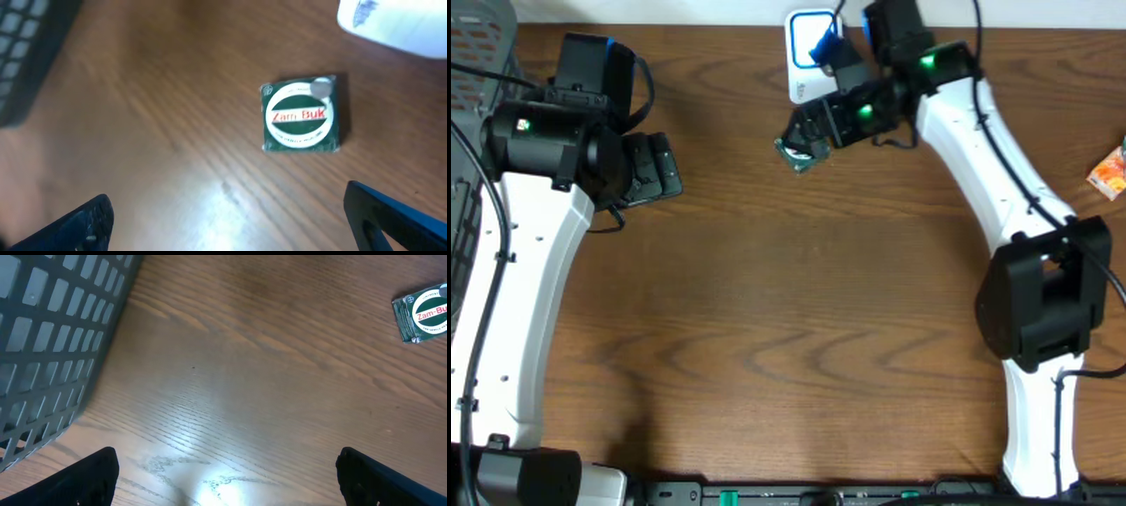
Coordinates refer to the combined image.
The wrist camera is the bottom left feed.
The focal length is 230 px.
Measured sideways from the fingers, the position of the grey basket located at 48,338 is 146mm left.
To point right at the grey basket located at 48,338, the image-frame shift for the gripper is up.
